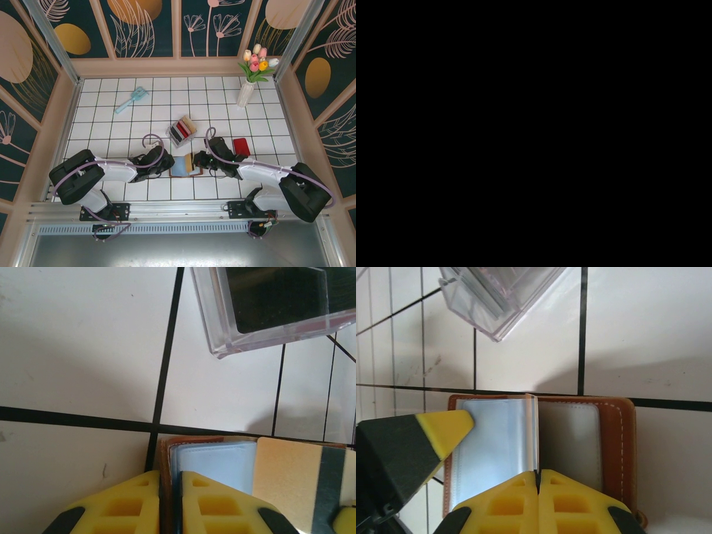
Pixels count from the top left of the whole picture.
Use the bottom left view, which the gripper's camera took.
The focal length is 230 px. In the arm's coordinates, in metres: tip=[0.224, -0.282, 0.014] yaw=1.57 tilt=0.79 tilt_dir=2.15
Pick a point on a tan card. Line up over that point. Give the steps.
Tan card: at (285, 472)
Where the gripper would land: (171, 482)
Offset right in the image ~ 0.073 m
Offset up in the image ~ -0.011 m (as if seen from straight overhead; perspective puts the point's pixel above the landing spot)
Image right, in the arm's axes = (cos(yaw), sin(yaw)) = (cos(1.57), sin(1.57)) = (0.001, 1.000)
Image up, in the arm's axes = (-sin(yaw), cos(yaw)) = (-1.000, 0.001)
Move = offset right * image right + offset up * image up = 0.073 * (0.001, 1.000) + (-0.011) * (-1.000, 0.001) = (0.011, 0.073) m
Goal = tip + move = (0.224, -0.282) + (0.011, 0.073) = (0.235, -0.209) m
Distance to move = sqrt(0.011**2 + 0.073**2) = 0.074 m
Lined up before the move (within 0.02 m)? 0.074 >= 0.02, so no
